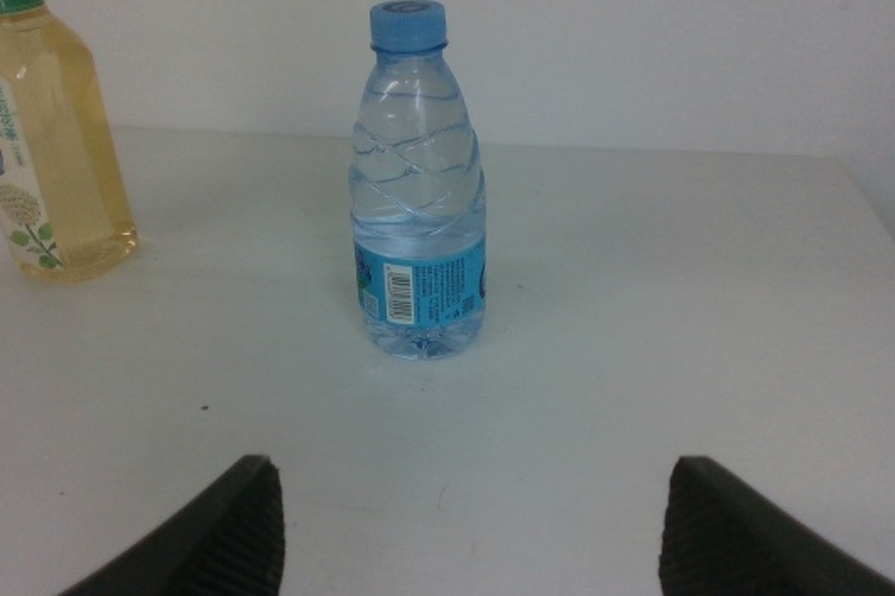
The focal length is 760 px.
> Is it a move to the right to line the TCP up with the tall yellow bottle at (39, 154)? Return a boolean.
False
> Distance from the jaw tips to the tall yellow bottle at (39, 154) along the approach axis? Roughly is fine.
32 cm
